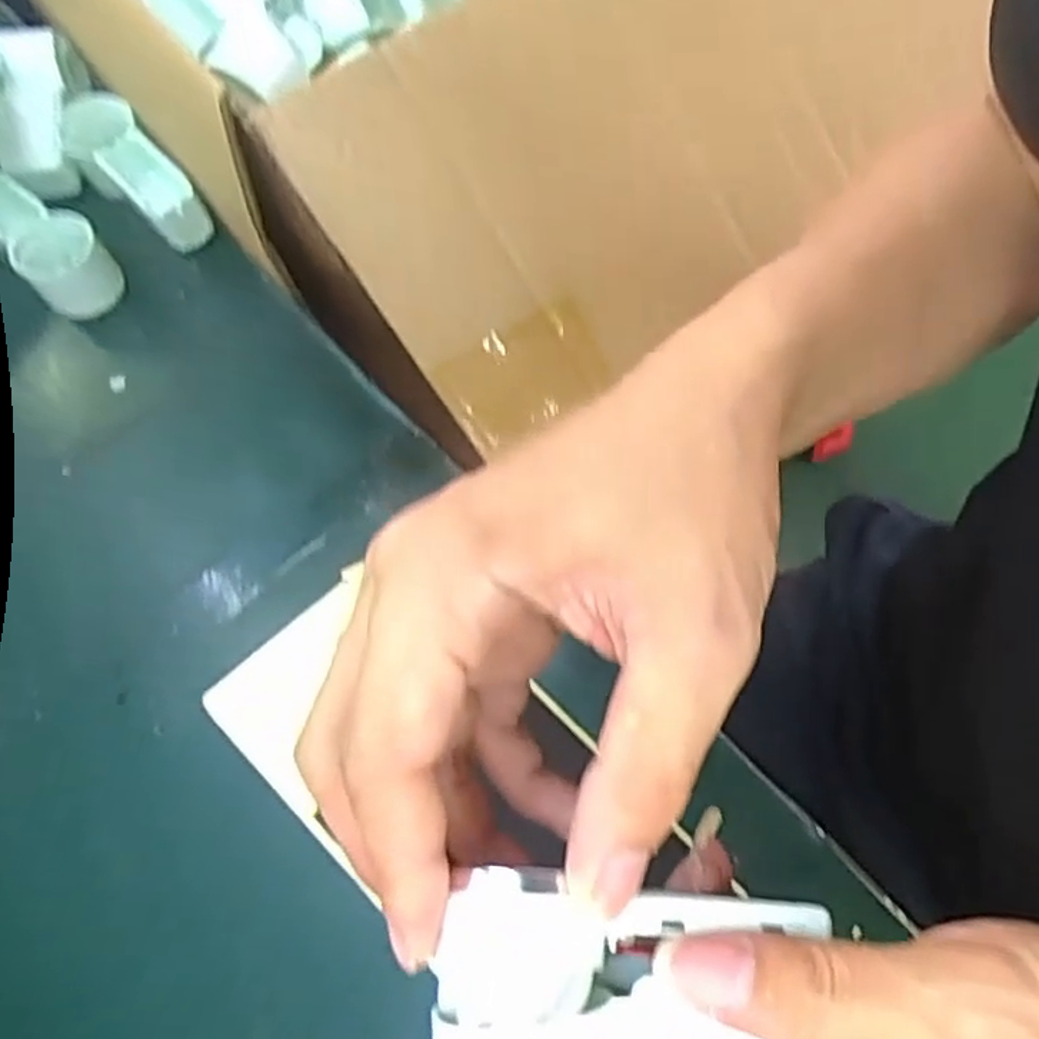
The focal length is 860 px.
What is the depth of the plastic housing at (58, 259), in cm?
44.2
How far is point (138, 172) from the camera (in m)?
0.442
